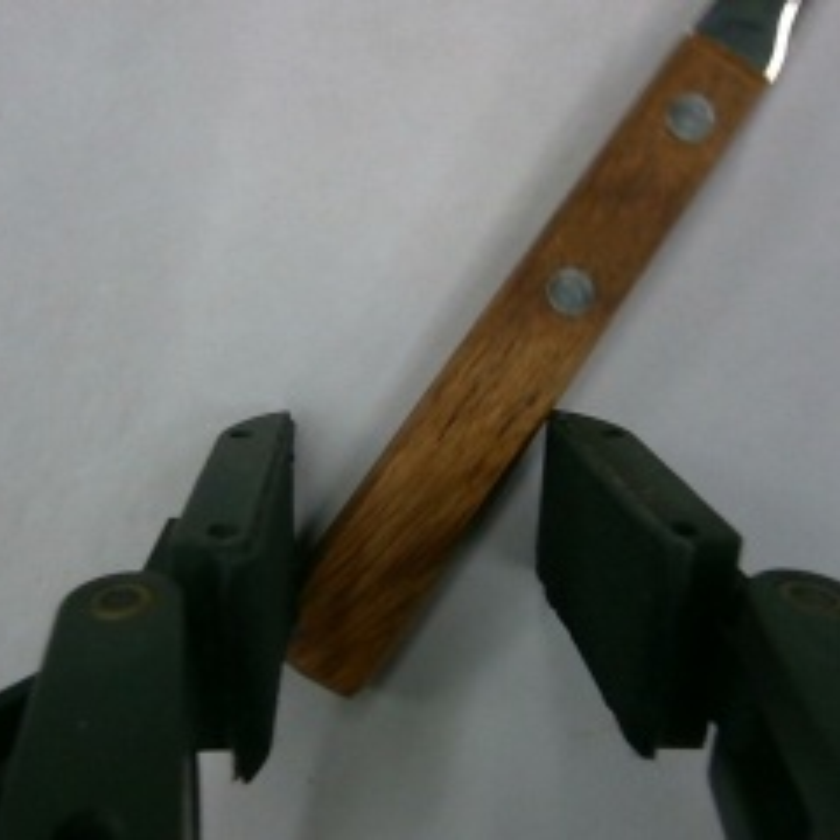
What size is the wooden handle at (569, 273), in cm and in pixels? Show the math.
Actual span ≈ 10.2 cm
Endpoints: (306, 673), (718, 48)
Span in pixels = sqrt((718 - 306)^2 + (673 - 48)^2) = 749 px
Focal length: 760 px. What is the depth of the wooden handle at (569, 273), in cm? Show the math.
Depth = focal length * actual span / span in pixels = 760 * 10.2 / 749 = 10.3 cm
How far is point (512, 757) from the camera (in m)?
0.107
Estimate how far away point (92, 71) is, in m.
0.109
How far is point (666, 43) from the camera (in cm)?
10.8
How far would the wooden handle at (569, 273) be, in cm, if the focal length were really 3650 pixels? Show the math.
Depth = focal length * actual span / span in pixels = 3650 * 10.2 / 749 = 49.7 cm
